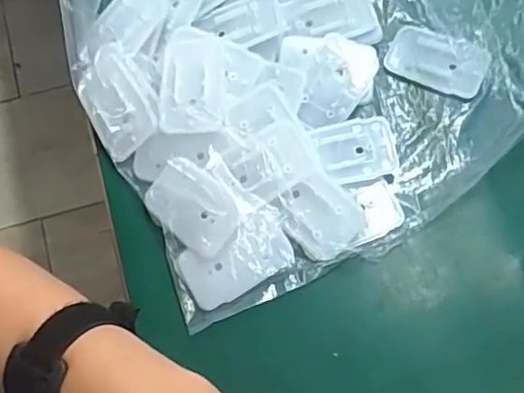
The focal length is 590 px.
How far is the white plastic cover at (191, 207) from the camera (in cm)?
38.4
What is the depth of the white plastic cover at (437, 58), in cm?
42.3
